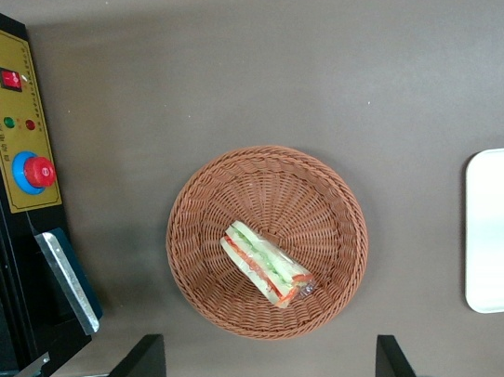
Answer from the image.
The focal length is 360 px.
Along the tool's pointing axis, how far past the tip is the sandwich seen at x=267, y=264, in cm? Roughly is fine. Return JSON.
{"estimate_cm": 32}

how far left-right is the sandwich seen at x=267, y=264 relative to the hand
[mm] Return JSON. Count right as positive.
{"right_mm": -30}

